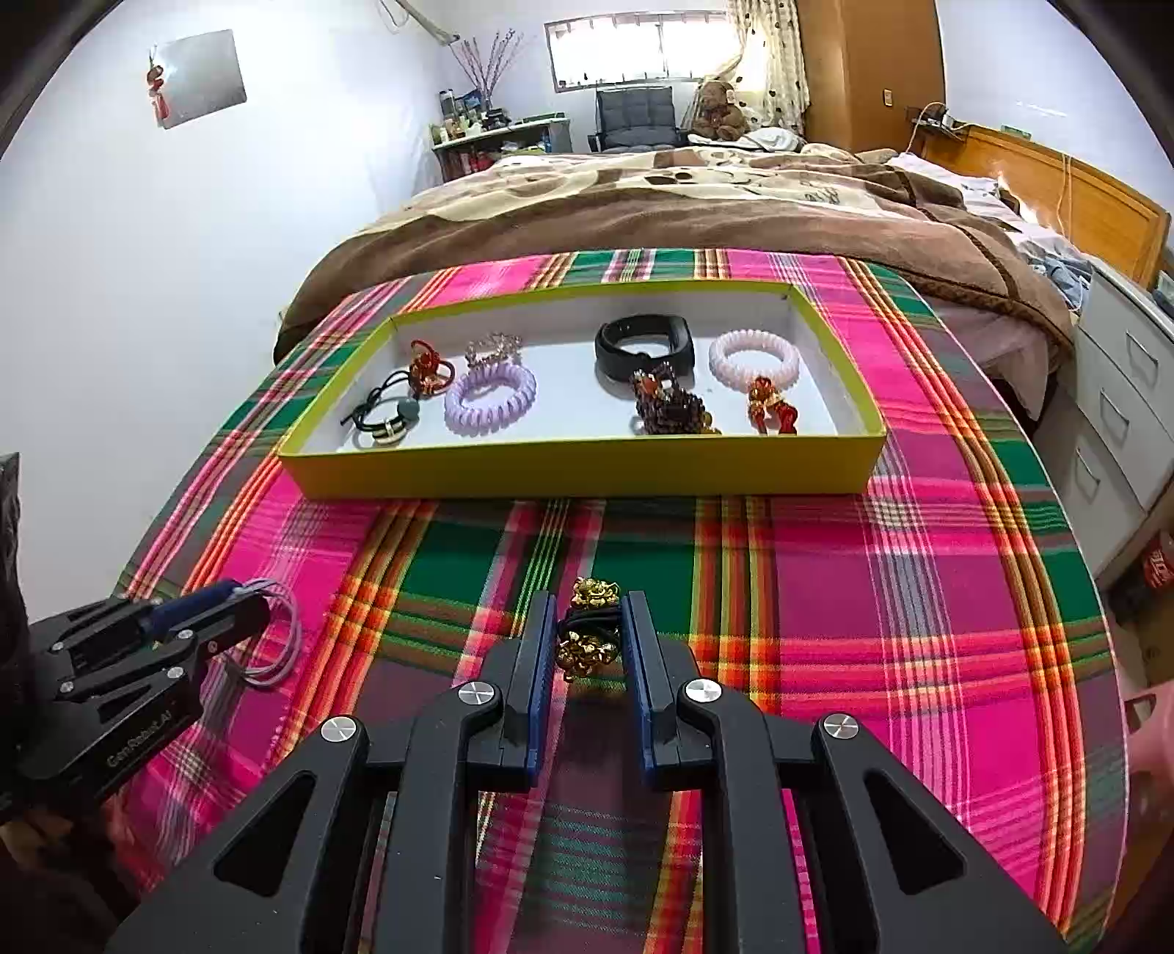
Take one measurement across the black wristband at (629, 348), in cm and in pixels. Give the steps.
Actual size ≈ 5.2 cm
Edges: (596, 353), (692, 341)
Size in pixels = √((692 − 596)² + (353 − 341)²) = 97 px
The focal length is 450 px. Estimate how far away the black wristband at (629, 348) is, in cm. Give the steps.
Depth = focal length × actual size ÷ size in pixels = 450 × 5.2 ÷ 97 = 24.1 cm
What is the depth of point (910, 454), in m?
0.176
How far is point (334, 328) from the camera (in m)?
0.380
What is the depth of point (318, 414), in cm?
22.4
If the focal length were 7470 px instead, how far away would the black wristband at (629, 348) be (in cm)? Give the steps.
Depth = focal length × actual size ÷ size in pixels = 7470 × 5.2 ÷ 97 = 400.5 cm
